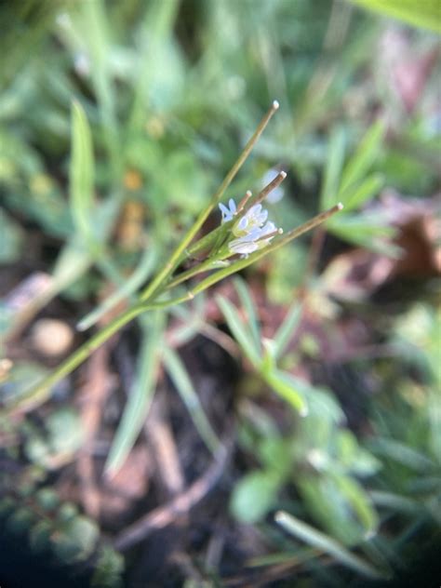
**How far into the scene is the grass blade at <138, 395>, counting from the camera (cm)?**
roughly 14.7 cm

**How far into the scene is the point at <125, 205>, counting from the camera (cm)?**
roughly 17.0 cm

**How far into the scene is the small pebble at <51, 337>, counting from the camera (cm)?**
roughly 15.4 cm

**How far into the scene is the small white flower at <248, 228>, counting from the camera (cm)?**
roughly 10.8 cm

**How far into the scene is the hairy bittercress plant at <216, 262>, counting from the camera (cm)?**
roughly 11.0 cm

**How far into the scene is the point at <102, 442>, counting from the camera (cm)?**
roughly 15.3 cm

